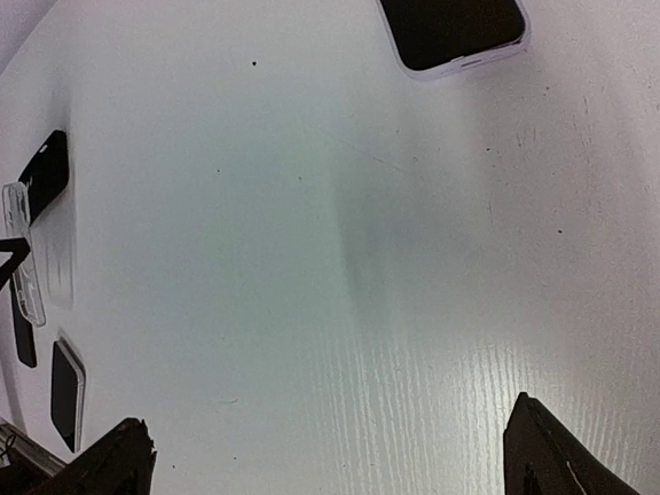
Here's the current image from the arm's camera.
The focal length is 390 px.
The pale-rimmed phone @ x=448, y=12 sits 17.6 centimetres from the camera.
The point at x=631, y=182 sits 15.0 centimetres from the camera.
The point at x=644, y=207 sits 14.7 centimetres from the camera.
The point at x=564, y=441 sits 6.6 centimetres from the camera.
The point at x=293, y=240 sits 23.4 centimetres from the camera.
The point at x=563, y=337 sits 16.7 centimetres from the camera.
